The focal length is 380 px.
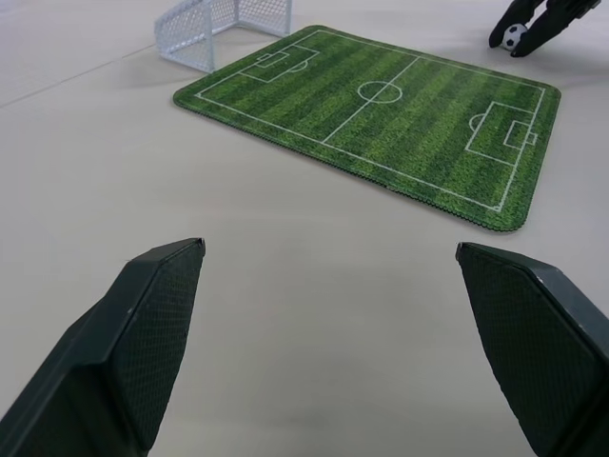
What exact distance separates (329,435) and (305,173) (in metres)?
0.137

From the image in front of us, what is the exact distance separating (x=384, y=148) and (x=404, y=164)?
0.061 ft

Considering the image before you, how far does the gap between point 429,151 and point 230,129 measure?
0.123 meters

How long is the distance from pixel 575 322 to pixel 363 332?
0.071m

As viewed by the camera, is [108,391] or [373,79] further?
[373,79]

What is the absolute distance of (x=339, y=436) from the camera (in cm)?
10.1

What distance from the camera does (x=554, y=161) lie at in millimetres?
220

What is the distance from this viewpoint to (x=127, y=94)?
0.265 meters

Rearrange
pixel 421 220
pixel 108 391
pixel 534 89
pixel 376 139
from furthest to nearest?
pixel 534 89 → pixel 376 139 → pixel 421 220 → pixel 108 391

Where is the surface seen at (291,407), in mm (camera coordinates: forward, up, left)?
(106, -51, 4)

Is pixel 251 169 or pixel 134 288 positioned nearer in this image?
pixel 134 288

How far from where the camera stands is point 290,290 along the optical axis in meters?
0.140

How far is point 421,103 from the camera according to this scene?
0.873 ft

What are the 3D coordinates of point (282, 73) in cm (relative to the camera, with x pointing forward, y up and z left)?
(29.4, 12.3, 1.7)

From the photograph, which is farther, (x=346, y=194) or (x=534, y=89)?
(x=534, y=89)

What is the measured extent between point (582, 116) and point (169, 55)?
319 millimetres

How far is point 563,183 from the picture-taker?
205 millimetres

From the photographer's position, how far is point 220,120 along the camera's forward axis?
0.793 feet

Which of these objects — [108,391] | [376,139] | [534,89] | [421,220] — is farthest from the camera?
[534,89]

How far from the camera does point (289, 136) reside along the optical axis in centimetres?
23.0

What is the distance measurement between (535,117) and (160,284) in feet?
0.910

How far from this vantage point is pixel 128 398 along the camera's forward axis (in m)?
0.061

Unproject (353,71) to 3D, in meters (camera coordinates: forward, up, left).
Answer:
(0.303, 0.128, -0.040)
